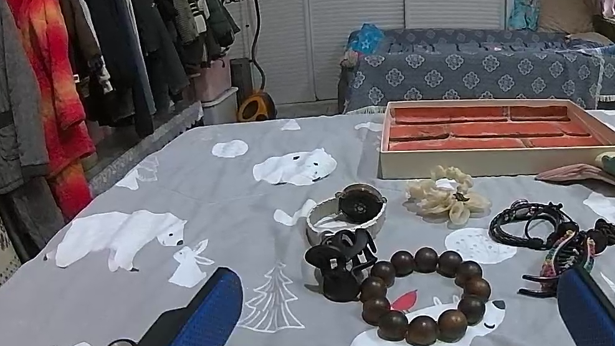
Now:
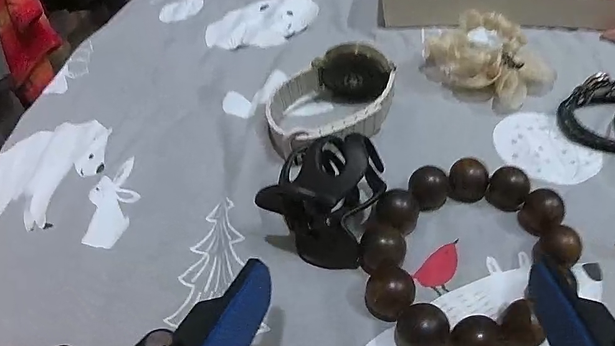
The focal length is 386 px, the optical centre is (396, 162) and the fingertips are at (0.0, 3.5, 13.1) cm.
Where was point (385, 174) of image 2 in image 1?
[377, 254]
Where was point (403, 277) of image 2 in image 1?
[384, 300]
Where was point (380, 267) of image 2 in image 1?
[370, 295]
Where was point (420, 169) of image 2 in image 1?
[397, 252]
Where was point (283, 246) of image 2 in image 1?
[314, 290]
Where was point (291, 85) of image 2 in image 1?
[320, 207]
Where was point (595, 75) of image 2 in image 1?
[518, 201]
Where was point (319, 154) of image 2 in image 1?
[340, 237]
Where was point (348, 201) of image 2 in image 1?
[354, 261]
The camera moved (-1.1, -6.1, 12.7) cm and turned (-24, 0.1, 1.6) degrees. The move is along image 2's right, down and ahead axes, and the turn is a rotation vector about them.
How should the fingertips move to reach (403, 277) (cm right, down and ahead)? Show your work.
Same point in image 1: (384, 300)
Lens distortion: small
Without the rotation = (384, 300) rotated by (24, -0.1, -1.6) degrees = (385, 133)
Disparity in y = 133 - 277 = -144 px
Pixels from centre = 133 - 162 = -29 px
Depth = (focal length * move down - pixels from centre * move ahead) / disparity = (386 * (-6.1) - (-29) * 12.7) / (-144) = (-2354.6 - (-368.3)) / (-144) = -1986.3 / (-144) = 13.8 cm
Right of the camera = (x - centre x) * depth / focal length = (403 - 396) * 13.8 / 386 = 0.3 cm
Down from the camera = (y - centre y) * depth / focal length = (277 - 162) * 13.8 / 386 = 4.1 cm
From the fingertips = (right, down, depth) - fingertips = (0.3, 4.1, 13.8) - (0.0, 3.5, 13.1) = (0.3, 0.6, 0.7) cm
Between the fingers? maybe
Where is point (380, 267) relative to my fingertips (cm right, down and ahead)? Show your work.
Same point in image 1: (370, 295)
Lens distortion: small
Without the rotation = (370, 295) rotated by (24, -0.1, -1.6) degrees = (372, 129)
Disparity in y = 129 - 267 = -138 px
Pixels from centre = 129 - 162 = -33 px
Depth = (focal length * move down - pixels from centre * move ahead) / disparity = (386 * (-6.1) - (-33) * 12.7) / (-138) = (-2354.6 - (-419.1)) / (-138) = -1935.5 / (-138) = 14.0 cm
Right of the camera = (x - centre x) * depth / focal length = (380 - 396) * 14.0 / 386 = -0.6 cm
Down from the camera = (y - centre y) * depth / focal length = (267 - 162) * 14.0 / 386 = 3.8 cm
From the fingertips = (right, down, depth) - fingertips = (-0.6, 3.8, 14.0) - (0.0, 3.5, 13.1) = (-0.6, 0.3, 0.9) cm
Between the fingers? maybe
